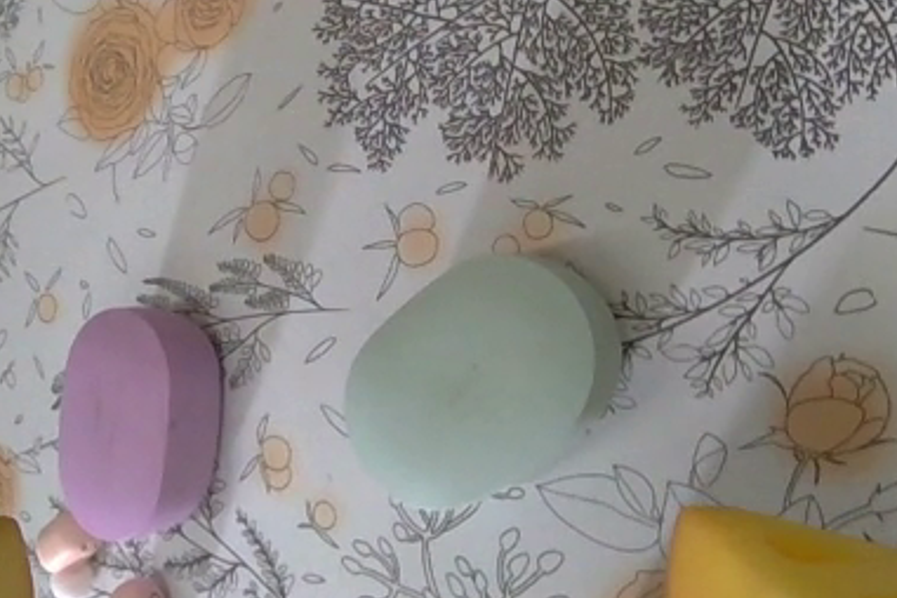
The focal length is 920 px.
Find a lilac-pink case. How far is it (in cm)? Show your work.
Pixel: (140, 410)
Opposite edges: (140, 309), (140, 535)
Apparent size = 535 - 309 = 226 px
Real size: about 5.6 cm
Distance from the camera = focal length * real size / apparent size = 920 * 5.6 / 226 = 22.8 cm
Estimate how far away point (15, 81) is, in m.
0.312
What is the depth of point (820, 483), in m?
0.166
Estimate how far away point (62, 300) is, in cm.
28.7
